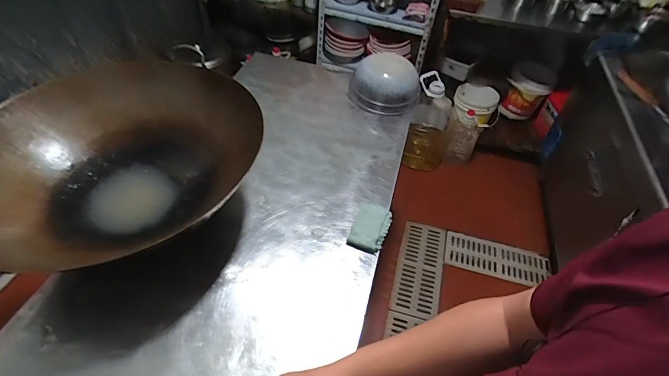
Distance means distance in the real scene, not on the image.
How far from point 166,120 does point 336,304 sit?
60.9cm

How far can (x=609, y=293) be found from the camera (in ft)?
0.86

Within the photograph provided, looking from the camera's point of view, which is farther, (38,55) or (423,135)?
(423,135)

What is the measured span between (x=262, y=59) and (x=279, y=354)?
1030 mm

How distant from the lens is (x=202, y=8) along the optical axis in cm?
246.0

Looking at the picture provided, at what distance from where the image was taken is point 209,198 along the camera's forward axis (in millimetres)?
768

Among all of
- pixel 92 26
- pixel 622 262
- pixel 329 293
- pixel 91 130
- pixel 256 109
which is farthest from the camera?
pixel 92 26

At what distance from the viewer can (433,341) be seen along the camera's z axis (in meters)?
0.47

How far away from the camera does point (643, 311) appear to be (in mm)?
228

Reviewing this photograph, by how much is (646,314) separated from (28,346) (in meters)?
0.84

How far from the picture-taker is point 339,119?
116.0cm

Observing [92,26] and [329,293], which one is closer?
[329,293]

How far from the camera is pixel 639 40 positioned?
1.33 m

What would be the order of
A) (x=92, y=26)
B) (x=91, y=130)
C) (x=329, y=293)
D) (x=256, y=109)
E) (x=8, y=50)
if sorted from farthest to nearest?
(x=92, y=26) > (x=8, y=50) > (x=91, y=130) > (x=256, y=109) > (x=329, y=293)

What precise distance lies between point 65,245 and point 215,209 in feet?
1.03

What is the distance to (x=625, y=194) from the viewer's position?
1232 millimetres

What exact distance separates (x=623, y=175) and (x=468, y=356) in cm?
104.7

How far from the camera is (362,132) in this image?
3.601ft

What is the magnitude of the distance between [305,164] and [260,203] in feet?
0.58

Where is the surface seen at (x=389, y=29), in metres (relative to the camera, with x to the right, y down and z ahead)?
(0.273, -0.787, 1.875)

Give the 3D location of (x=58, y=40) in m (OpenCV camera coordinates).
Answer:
(-1.176, -0.631, 1.614)

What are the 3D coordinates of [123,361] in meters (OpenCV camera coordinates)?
(-0.354, 0.291, 0.635)
